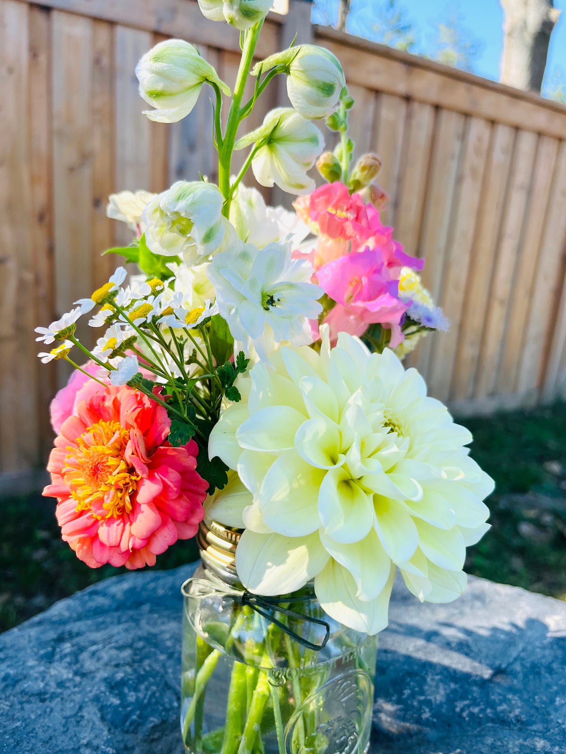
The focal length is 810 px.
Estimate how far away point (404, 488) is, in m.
0.330
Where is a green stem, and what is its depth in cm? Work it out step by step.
Position in the image: (236, 113)
Opposite edges: (224, 216), (262, 18)
Apparent span = sqrt((262 - 224)^2 + (216 - 18)^2) = 202 px
Real span ≈ 8.5 cm
Distance from the camera = focal length * real span / apparent span = 810 * 8.5 / 202 = 34.1 cm
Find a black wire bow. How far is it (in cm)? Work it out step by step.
Position in the image: (277, 605)
Opposite edges: (243, 592), (328, 639)
Apparent span = sqrt((328 - 243)^2 + (639 - 592)^2) = 97 px
Real span ≈ 4.5 cm
Distance from the camera = focal length * real span / apparent span = 810 * 4.5 / 97 = 37.6 cm
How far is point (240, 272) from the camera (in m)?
0.337
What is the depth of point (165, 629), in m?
0.557
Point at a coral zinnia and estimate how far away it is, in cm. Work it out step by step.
Position in the image: (123, 481)
Opposite edges: (106, 387), (141, 567)
Apparent span = sqrt((141 - 106)^2 + (567 - 387)^2) = 183 px
Real span ≈ 7.8 cm
Distance from the camera = focal length * real span / apparent span = 810 * 7.8 / 183 = 34.5 cm
